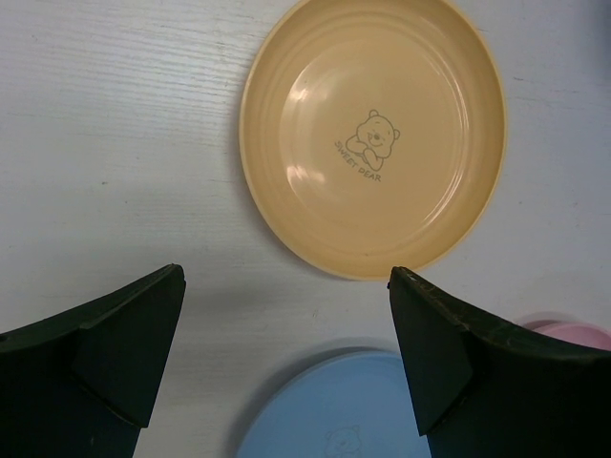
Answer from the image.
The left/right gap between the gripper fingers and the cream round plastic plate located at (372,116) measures 0.06 m right.
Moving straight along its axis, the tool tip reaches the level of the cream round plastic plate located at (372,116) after 0.15 m.
